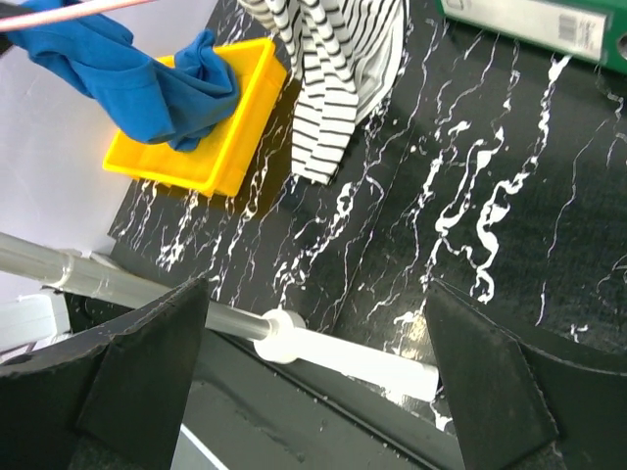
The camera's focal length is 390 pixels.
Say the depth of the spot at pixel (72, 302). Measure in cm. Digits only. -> 47.7
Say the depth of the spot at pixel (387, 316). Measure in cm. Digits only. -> 38.7
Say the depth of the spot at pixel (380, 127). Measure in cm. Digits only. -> 46.8
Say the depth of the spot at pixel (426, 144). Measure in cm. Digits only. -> 42.4
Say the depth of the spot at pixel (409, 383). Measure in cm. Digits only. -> 32.9
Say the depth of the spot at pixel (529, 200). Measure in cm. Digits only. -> 34.6
